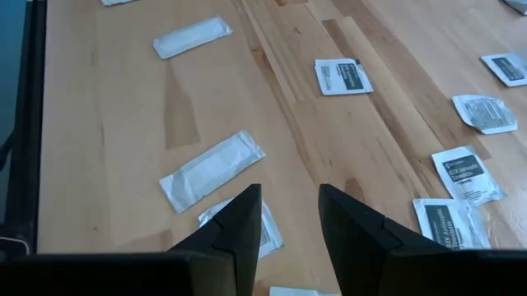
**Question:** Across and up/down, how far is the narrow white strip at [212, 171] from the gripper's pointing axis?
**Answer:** 5.9 cm left / 4.4 cm down

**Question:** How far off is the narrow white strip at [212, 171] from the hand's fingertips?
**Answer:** 13.4 cm

